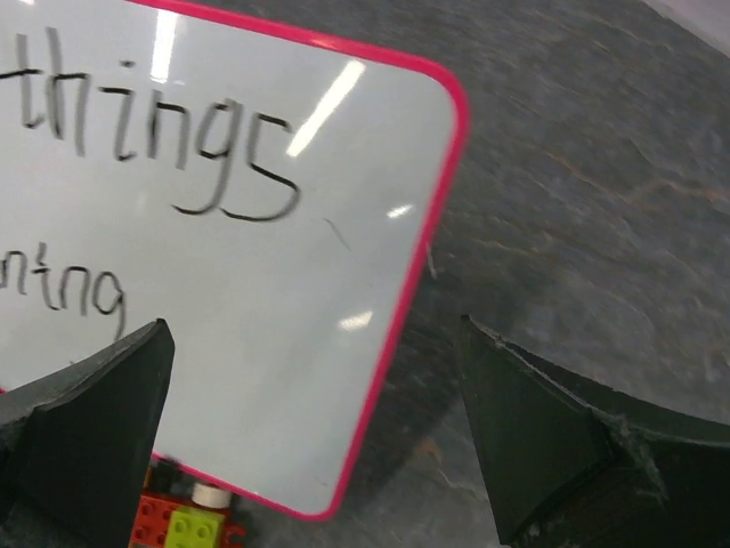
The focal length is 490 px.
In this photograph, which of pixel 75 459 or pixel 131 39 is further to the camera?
pixel 131 39

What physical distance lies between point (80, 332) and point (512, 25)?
455 mm

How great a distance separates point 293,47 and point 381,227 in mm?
90

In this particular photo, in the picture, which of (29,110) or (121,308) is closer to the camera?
(29,110)

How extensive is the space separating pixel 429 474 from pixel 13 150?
35.1cm

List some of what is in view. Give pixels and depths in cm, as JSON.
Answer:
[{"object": "whiteboard", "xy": [273, 343], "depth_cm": 28.1}]

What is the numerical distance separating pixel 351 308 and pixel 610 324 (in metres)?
0.248

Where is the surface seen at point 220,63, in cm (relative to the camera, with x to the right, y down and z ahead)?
(-6.7, -9.7, 22.2)

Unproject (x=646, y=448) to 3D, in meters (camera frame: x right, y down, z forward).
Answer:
(0.035, 0.022, 0.065)

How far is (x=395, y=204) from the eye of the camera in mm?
233

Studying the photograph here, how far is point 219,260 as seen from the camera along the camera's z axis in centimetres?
26.6

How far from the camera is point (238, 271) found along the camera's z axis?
0.266 metres

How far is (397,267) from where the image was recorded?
0.246 metres

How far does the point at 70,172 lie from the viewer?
263 millimetres

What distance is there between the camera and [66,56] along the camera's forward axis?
0.236 meters

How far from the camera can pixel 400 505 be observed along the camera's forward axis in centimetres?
36.7

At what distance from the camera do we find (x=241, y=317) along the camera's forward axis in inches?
10.95

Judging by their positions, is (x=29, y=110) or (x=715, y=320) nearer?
(x=29, y=110)
